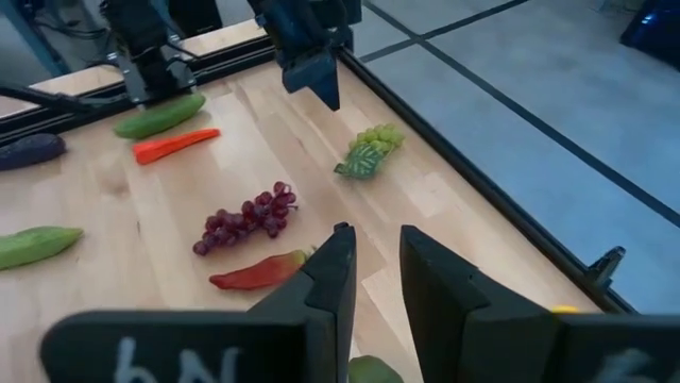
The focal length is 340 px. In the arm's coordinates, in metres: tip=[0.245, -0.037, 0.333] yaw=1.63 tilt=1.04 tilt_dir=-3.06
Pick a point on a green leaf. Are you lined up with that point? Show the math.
Green leaf: pixel (359, 168)
Spot straight below the gripper: below the image
Gap right in the image: about 0.008 m
Gap up in the image: about 0.306 m
Image right, in the arm's axes = (cos(yaw), sin(yaw)) = (cos(1.63), sin(1.63)) = (-0.059, 0.998)
Image up, in the arm's axes = (-sin(yaw), cos(yaw)) = (-0.998, -0.059)
Move = gap right * image right + gap up * image up = 0.008 * (-0.059, 0.998) + 0.306 * (-0.998, -0.059) = (-0.306, -0.010) m
Target = tip + move = (0.245, -0.037) + (-0.306, -0.010) = (-0.061, -0.047) m
Length of the move = sqrt((-0.306)^2 + (-0.010)^2) = 0.306 m
Lined up (within 0.02 m)? 0.306 >= 0.02, so no
